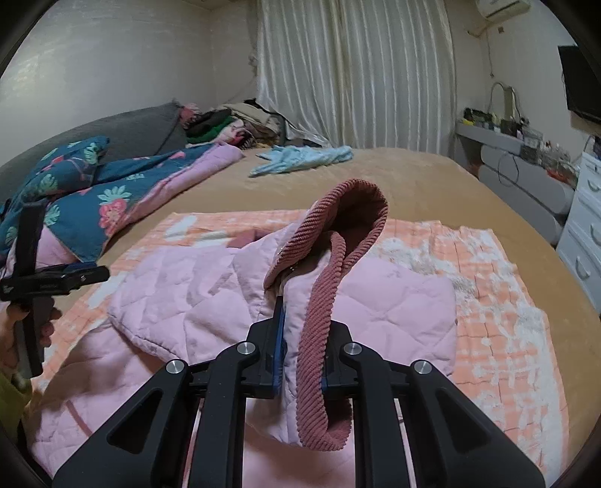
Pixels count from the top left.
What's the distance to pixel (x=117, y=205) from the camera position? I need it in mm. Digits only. 612
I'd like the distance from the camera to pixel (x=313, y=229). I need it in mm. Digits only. 107
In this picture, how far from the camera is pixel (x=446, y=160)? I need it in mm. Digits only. 1122
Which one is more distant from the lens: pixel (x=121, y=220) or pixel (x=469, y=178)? pixel (x=469, y=178)
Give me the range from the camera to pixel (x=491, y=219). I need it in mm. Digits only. 491
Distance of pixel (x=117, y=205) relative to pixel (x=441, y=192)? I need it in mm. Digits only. 1138
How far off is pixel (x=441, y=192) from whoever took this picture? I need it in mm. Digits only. 678
